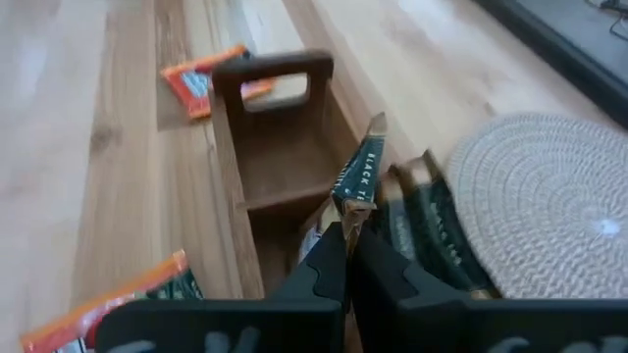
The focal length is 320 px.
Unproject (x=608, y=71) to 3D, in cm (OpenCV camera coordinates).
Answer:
(25.5, -9.3, 27.2)

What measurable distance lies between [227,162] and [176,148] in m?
0.08

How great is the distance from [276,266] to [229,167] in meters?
0.06

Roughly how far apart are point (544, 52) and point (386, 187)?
0.30 meters

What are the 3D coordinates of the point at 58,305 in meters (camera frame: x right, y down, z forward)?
(-0.125, 0.062, 0.153)

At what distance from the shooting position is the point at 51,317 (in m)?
0.15

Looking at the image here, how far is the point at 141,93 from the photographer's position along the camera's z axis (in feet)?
0.80

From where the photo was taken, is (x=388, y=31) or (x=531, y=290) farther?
(x=388, y=31)

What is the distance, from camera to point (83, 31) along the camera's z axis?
0.29m

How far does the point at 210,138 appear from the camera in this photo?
222mm

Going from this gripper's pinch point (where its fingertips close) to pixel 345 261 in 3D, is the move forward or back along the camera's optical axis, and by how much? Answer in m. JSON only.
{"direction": "back", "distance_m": 0.032}

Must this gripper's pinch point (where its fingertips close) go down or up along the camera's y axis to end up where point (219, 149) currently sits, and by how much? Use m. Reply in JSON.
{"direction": "up", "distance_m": 0.033}

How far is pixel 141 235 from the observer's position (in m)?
0.18

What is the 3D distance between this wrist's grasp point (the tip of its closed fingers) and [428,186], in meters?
0.04

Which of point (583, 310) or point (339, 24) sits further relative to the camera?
point (339, 24)

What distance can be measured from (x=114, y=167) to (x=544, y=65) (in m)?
0.38

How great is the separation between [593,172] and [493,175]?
7.5cm

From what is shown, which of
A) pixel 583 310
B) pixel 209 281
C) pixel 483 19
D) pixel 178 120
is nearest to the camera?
pixel 583 310

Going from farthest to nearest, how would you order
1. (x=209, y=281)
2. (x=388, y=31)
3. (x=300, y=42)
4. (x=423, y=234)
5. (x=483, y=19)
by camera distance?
1. (x=483, y=19)
2. (x=388, y=31)
3. (x=300, y=42)
4. (x=209, y=281)
5. (x=423, y=234)

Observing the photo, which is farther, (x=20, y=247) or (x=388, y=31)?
(x=388, y=31)

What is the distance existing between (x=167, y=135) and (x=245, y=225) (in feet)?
0.42

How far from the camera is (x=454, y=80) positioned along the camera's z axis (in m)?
0.28

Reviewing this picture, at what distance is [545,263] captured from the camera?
17.6cm

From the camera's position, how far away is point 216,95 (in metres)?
0.17

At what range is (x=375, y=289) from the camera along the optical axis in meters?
0.07

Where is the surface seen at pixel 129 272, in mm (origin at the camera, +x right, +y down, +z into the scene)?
(-97, 49, 165)

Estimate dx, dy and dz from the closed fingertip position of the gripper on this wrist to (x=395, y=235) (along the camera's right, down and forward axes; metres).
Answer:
(0.018, 0.002, 0.003)
